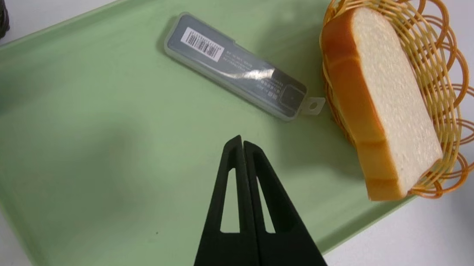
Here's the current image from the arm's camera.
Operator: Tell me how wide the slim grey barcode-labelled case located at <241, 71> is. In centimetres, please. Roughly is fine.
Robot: 4 cm.
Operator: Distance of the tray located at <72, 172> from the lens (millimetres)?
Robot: 222 mm.
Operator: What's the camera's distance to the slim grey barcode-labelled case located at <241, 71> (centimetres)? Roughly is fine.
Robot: 23 cm.
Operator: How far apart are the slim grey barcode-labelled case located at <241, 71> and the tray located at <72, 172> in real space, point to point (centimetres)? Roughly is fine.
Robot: 16 cm.
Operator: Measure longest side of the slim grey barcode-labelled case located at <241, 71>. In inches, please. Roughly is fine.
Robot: 5 in.
